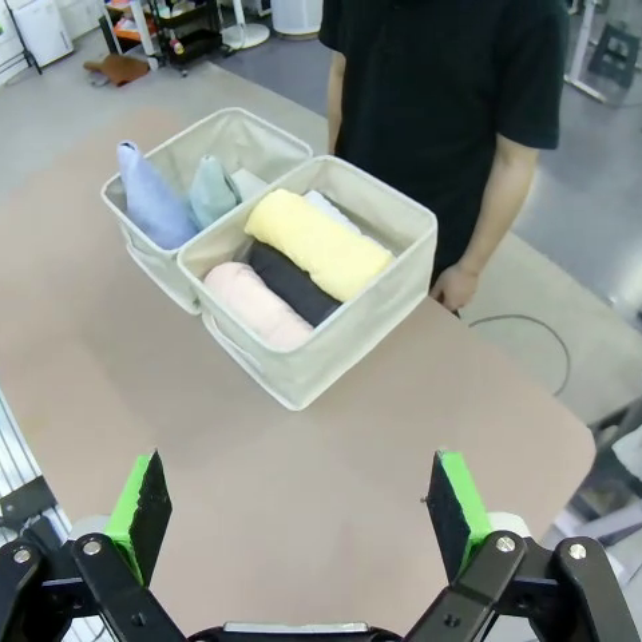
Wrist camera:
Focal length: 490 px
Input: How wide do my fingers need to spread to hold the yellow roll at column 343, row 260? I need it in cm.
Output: 7.3 centimeters
